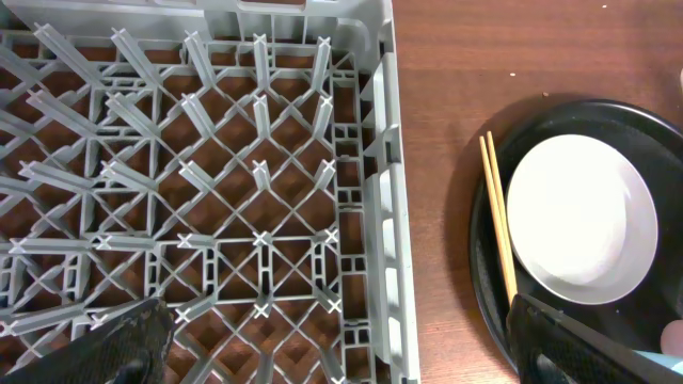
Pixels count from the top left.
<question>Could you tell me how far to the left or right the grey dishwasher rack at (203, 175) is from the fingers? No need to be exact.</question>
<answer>Approximately 13 centimetres left.</answer>
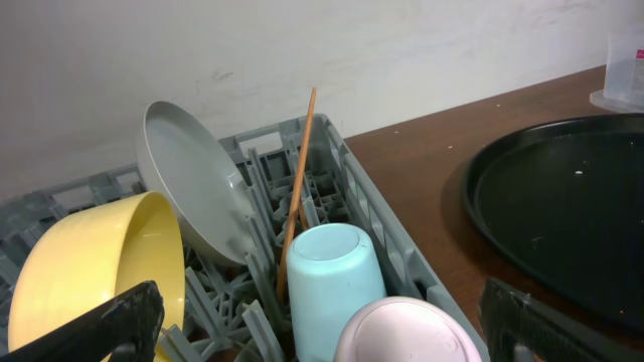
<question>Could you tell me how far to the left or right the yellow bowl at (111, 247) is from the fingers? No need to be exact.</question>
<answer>Approximately 11 centimetres left.</answer>
